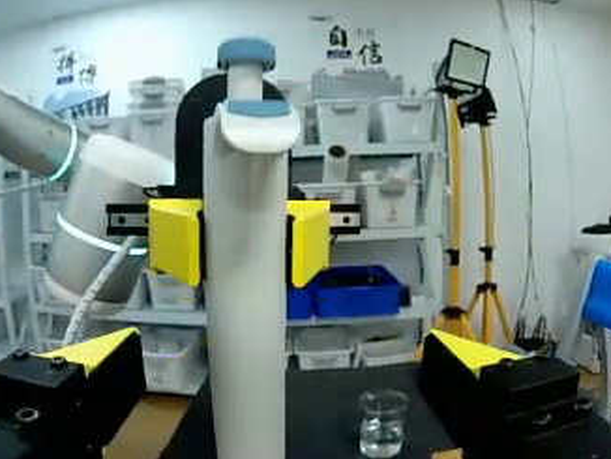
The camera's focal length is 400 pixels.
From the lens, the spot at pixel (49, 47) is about 93.1 inches away.
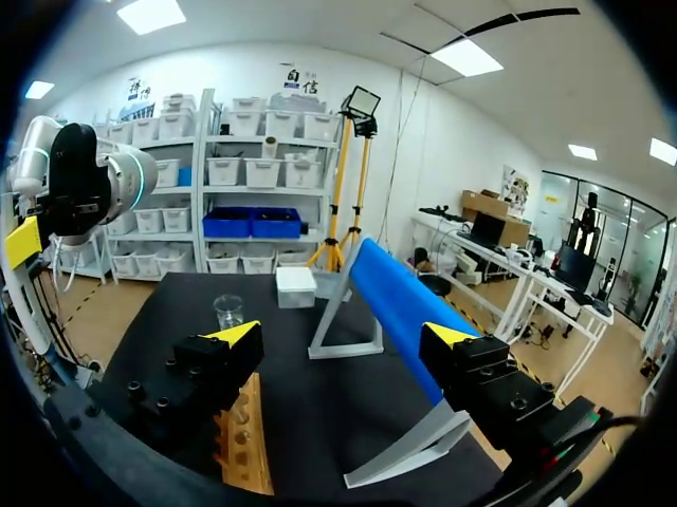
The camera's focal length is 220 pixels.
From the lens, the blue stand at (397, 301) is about 9.2 inches away.
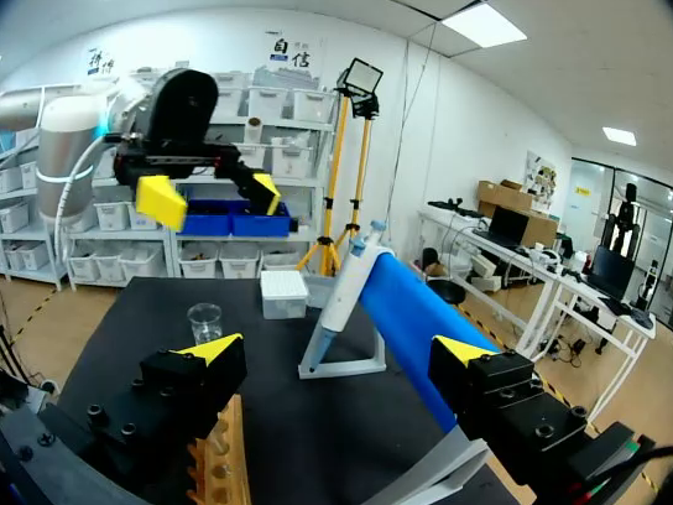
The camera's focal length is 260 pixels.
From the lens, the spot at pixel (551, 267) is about 47.5 inches away.
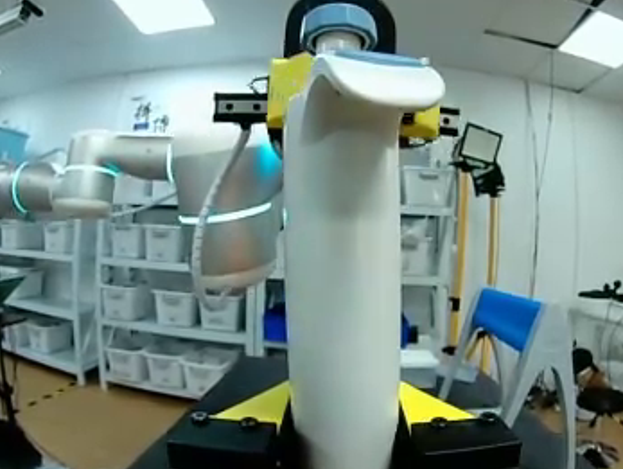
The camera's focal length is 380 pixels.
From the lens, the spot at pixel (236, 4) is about 84.2 inches away.
